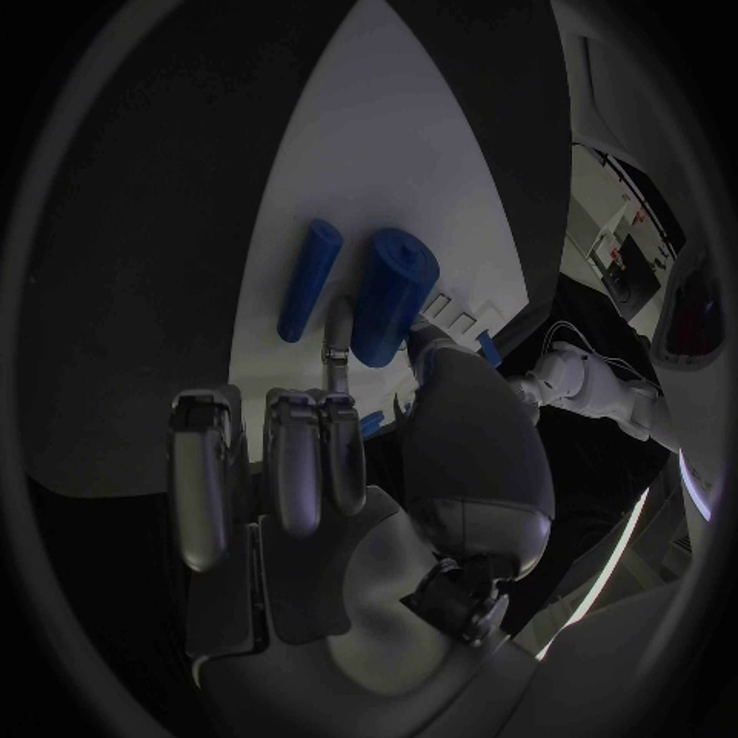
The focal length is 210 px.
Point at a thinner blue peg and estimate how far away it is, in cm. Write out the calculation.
Position in the image: (306, 275)
Edge pixels: (286, 340), (329, 225)
Apparent span = sqrt((329 - 286)^2 + (340 - 225)^2) = 123 px
Actual span: about 4.7 cm
Distance = focal length * actual span / apparent span = 210 * 4.7 / 123 = 8.0 cm
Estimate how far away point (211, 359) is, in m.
0.103
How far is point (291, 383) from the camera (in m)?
0.151
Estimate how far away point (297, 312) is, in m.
0.086
